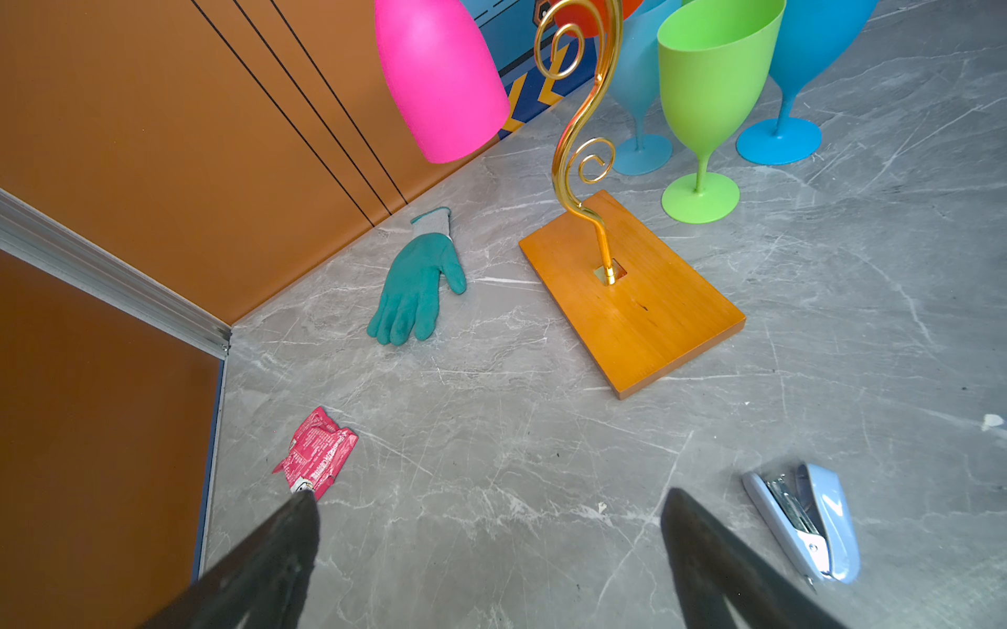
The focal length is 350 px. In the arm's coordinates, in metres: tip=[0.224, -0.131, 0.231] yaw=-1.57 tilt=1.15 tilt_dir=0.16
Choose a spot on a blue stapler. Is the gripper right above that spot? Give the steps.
Blue stapler: at (809, 520)
Going straight down, the gripper lands at: (591, 567)
Gap right in the picture ≈ 0.137 m
Gap up in the picture ≈ 0.017 m
Picture right, in the arm's axes = (cos(yaw), sin(yaw)) = (cos(-1.57), sin(-1.57)) = (0.001, -1.000)
Picture up, in the arm's axes = (-sin(yaw), cos(yaw)) = (1.000, 0.001)
Move = gap right * picture right + gap up * picture up = 0.137 * (0.001, -1.000) + 0.017 * (1.000, 0.001) = (0.017, -0.137) m
Target = tip + move = (0.224, -0.131) + (0.017, -0.137) = (0.241, -0.268) m
Length of the move = sqrt(0.017^2 + (-0.137)^2) = 0.138 m
Lined up (within 0.02 m)? 0.138 >= 0.02, so no
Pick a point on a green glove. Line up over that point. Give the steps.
Green glove: at (410, 300)
Going straight down, the gripper lands at: (591, 567)
Gap right in the picture ≈ -0.177 m
Gap up in the picture ≈ 0.270 m
Picture right, in the arm's axes = (cos(yaw), sin(yaw)) = (cos(-1.57), sin(-1.57)) = (0.001, -1.000)
Picture up, in the arm's axes = (-sin(yaw), cos(yaw)) = (1.000, 0.001)
Move = gap right * picture right + gap up * picture up = -0.177 * (0.001, -1.000) + 0.270 * (1.000, 0.001) = (0.270, 0.177) m
Target = tip + move = (0.224, -0.131) + (0.270, 0.177) = (0.494, 0.046) m
Length of the move = sqrt(0.270^2 + 0.177^2) = 0.323 m
Already lined up (within 0.02 m)? 0.323 >= 0.02, so no
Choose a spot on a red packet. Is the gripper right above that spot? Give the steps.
Red packet: at (323, 444)
Going straight down, the gripper lands at: (591, 567)
Gap right in the picture ≈ -0.271 m
Gap up in the picture ≈ 0.113 m
Picture right, in the arm's axes = (cos(yaw), sin(yaw)) = (cos(-1.57), sin(-1.57)) = (0.001, -1.000)
Picture up, in the arm's axes = (-sin(yaw), cos(yaw)) = (1.000, 0.001)
Move = gap right * picture right + gap up * picture up = -0.271 * (0.001, -1.000) + 0.113 * (1.000, 0.001) = (0.113, 0.271) m
Target = tip + move = (0.224, -0.131) + (0.113, 0.271) = (0.337, 0.140) m
Length of the move = sqrt(0.113^2 + 0.271^2) = 0.294 m
Lined up (within 0.02 m)? 0.294 >= 0.02, so no
